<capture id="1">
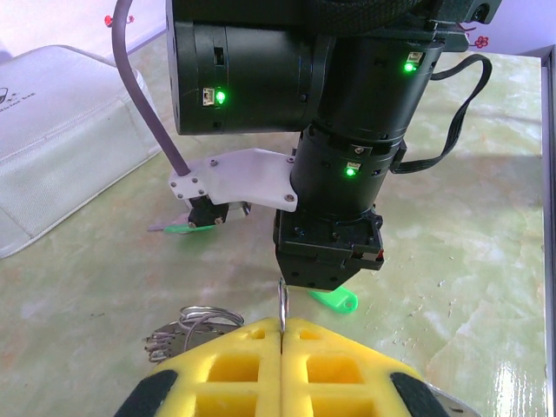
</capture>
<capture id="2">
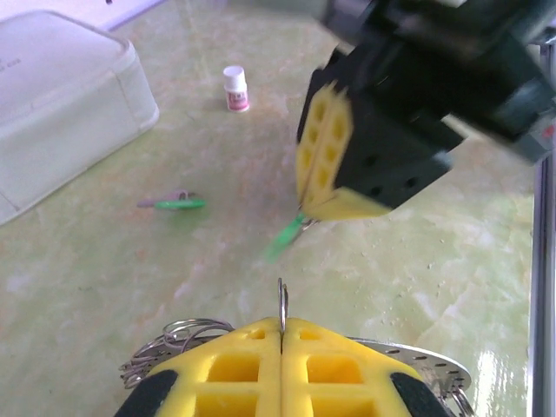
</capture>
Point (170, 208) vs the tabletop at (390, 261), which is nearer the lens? The tabletop at (390, 261) is in front.
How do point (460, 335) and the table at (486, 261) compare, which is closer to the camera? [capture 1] Pretty sure it's point (460, 335).
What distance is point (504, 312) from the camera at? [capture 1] The depth is 26.4 cm.
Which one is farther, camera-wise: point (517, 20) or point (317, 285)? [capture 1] It would be point (517, 20).
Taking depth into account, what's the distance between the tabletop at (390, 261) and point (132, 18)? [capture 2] 69.0 cm or so.
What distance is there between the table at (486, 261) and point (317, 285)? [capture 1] ~15.9 cm
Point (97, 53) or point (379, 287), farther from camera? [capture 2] The farther one is point (97, 53).
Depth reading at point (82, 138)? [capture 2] About 36.3 cm.
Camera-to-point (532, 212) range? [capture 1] 32.6 cm.
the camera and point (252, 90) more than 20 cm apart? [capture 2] Yes.
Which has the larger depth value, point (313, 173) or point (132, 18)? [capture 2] I think point (132, 18).
